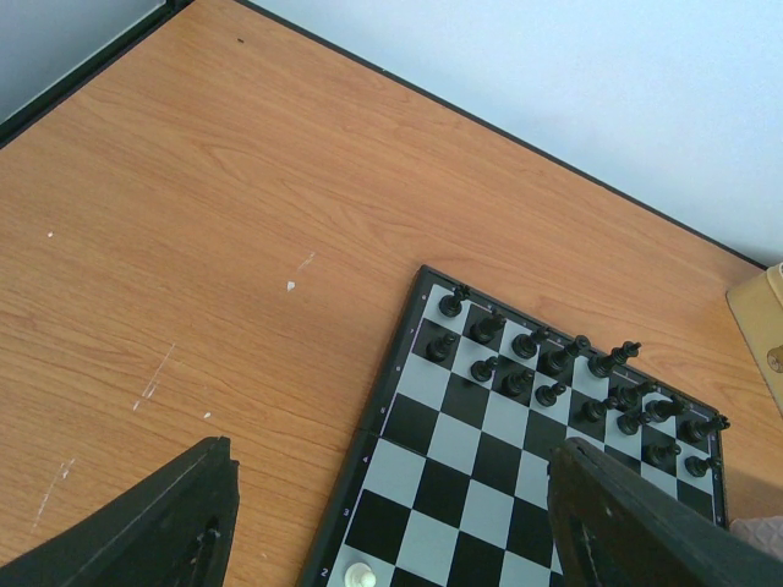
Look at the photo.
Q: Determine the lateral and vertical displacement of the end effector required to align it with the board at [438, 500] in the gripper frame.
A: It's 2.8 cm right and 16.3 cm down in the gripper's frame.
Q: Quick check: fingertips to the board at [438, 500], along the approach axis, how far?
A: Something like 13.9 cm.
